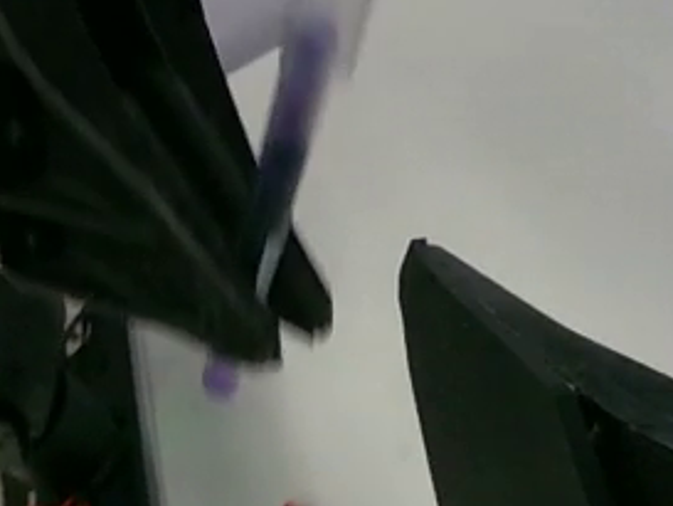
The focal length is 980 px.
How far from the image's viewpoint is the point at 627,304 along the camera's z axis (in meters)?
0.49

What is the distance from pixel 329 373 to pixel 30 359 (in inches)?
6.31

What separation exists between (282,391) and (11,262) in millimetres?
320

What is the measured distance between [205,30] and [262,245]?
5.7cm

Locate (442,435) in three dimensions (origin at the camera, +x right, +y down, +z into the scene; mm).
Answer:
(13, 24, 135)

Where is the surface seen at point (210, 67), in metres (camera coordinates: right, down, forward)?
(-0.030, -0.044, 0.230)

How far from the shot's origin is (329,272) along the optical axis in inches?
22.72

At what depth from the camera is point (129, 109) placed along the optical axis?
21.3 centimetres

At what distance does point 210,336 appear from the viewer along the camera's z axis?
219mm

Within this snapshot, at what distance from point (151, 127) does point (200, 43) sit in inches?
0.94

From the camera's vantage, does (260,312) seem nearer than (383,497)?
Yes

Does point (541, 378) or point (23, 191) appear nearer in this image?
point (541, 378)

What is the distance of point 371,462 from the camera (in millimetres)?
501

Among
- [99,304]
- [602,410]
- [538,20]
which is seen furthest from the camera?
[538,20]

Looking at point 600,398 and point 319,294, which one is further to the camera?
point 319,294

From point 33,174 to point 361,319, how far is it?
339 millimetres

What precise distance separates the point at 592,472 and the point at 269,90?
632mm

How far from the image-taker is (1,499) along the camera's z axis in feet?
1.97

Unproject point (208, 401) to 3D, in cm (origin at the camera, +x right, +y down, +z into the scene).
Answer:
(-7.4, 8.3, 56.2)

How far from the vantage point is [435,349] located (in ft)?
0.45

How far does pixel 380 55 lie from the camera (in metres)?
0.66

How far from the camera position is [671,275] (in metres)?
0.49

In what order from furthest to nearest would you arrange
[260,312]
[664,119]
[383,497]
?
[664,119], [383,497], [260,312]
